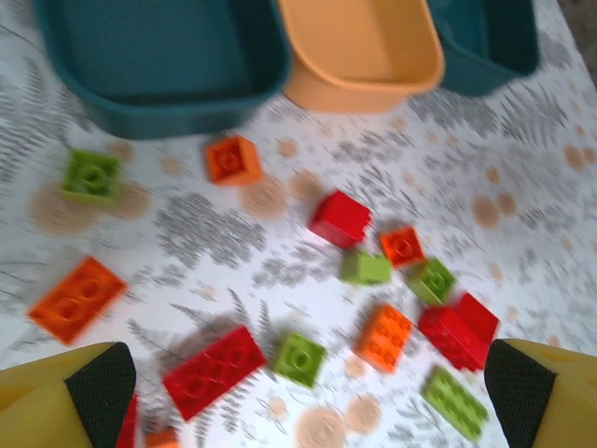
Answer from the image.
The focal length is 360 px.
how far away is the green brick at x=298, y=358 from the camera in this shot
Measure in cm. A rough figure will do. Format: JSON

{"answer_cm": 27}

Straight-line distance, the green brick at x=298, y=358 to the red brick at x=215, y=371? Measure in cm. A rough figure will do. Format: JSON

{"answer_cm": 6}

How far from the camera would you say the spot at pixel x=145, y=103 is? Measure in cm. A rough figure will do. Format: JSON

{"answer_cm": 29}

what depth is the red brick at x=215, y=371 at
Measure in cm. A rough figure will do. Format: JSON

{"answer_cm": 24}

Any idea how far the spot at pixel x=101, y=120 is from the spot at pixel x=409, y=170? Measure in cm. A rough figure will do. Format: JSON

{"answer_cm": 29}

